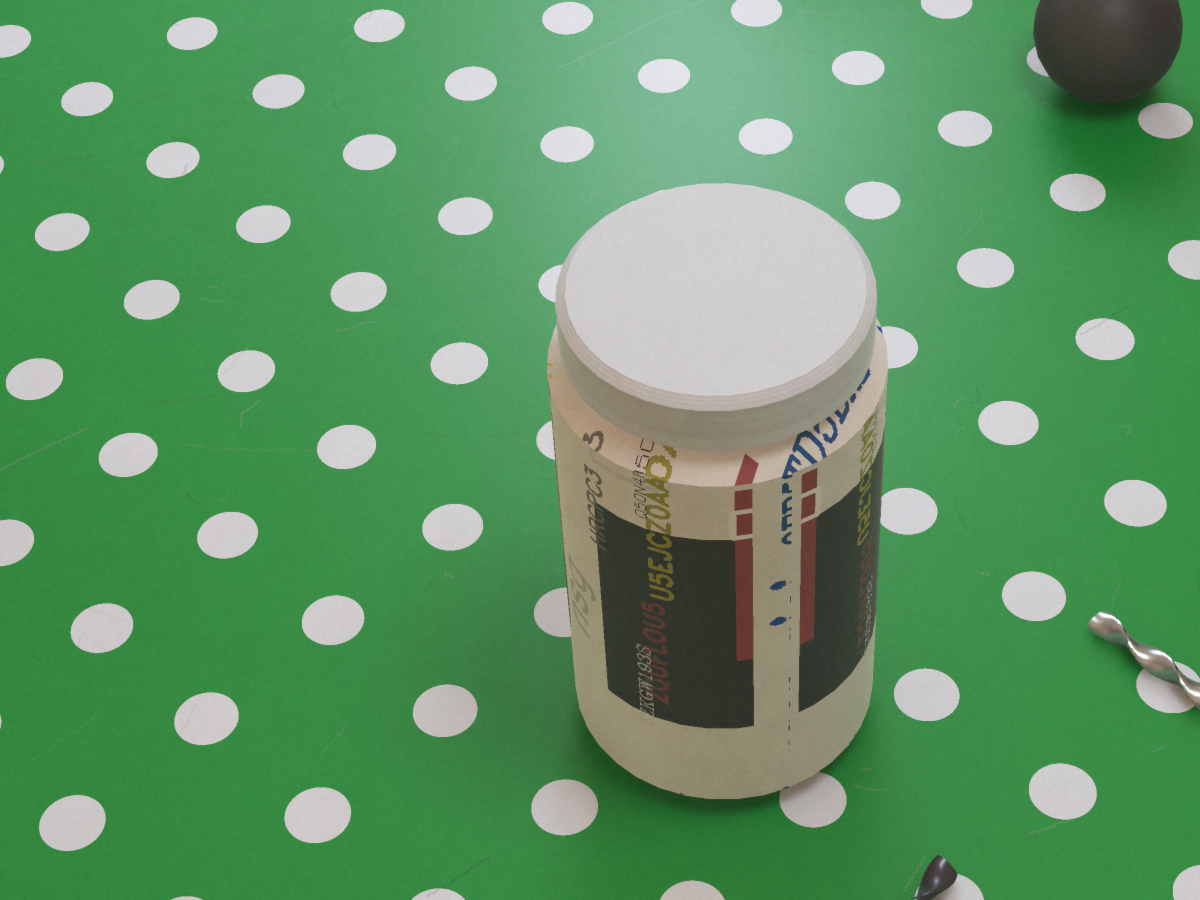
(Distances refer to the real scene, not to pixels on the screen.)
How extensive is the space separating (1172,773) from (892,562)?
0.275ft

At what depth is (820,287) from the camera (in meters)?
0.501

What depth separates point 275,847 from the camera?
1.892ft

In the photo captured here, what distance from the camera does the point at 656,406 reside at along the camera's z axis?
486 mm

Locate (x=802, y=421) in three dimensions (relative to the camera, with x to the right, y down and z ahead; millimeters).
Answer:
(38, -5, 492)

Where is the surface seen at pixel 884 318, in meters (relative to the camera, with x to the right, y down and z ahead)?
(0.073, -0.034, 0.675)

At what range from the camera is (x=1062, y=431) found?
647 mm

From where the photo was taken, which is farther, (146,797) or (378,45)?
(378,45)

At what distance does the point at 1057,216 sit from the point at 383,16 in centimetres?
20.6

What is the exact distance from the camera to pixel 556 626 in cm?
61.4

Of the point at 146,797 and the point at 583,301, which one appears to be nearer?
the point at 583,301

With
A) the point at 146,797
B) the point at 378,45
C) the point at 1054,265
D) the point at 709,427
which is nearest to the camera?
the point at 709,427

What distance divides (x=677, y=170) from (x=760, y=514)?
0.231 meters

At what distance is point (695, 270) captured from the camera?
1.659ft

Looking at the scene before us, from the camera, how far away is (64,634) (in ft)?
2.032

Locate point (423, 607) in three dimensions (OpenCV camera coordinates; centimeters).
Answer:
(-4.1, 3.7, 61.9)

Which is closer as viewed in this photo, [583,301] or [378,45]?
[583,301]

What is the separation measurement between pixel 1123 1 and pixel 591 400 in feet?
0.871

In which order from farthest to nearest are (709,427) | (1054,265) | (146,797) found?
(1054,265) > (146,797) > (709,427)

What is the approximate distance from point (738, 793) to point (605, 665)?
0.044 metres

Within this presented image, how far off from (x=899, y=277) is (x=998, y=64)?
90 millimetres

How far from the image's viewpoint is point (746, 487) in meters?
0.496

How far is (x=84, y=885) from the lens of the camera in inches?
22.54
